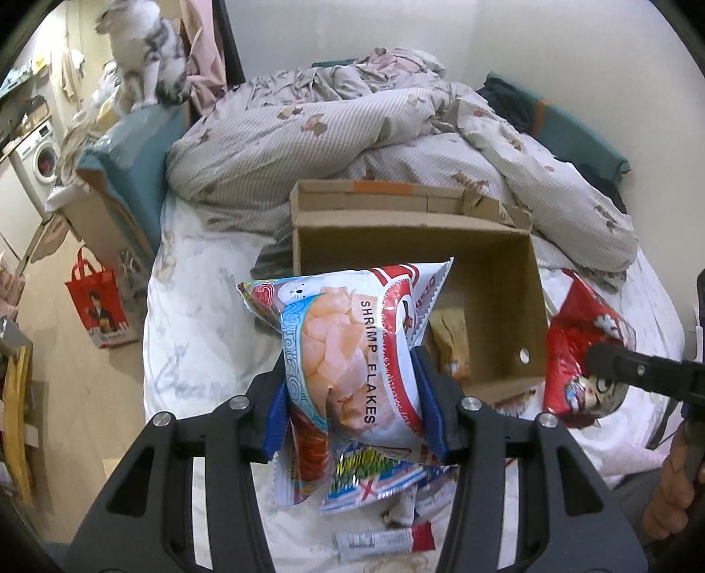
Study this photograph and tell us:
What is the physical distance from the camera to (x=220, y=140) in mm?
418

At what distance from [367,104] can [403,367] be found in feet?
1.617

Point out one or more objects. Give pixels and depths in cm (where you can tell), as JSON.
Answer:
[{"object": "cat", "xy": [140, 53]}, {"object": "red shopping bag", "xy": [98, 304]}, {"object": "rumpled patterned duvet", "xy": [308, 146], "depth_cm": 39.3}, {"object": "front-loading washing machine", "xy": [41, 161]}, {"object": "white sheet", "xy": [189, 353], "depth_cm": 31.0}]

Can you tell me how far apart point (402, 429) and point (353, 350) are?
0.033m

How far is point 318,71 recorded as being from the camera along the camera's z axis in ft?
3.160

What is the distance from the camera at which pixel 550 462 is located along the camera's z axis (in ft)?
0.145

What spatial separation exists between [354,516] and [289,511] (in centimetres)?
7.1

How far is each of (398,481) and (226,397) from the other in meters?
0.218

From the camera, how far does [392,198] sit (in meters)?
0.421

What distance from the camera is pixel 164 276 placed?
38.5 centimetres

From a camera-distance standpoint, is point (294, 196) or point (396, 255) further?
point (396, 255)

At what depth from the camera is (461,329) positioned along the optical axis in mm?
340

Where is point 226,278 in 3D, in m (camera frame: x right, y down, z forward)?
(-0.195, -0.007, 0.385)

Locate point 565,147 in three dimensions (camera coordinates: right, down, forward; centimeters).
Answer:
(91.8, -58.8, 79.6)

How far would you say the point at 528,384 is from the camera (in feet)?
0.808

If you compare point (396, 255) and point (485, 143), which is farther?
point (485, 143)

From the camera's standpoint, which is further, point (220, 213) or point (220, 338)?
point (220, 213)

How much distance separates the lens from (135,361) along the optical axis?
2.272ft
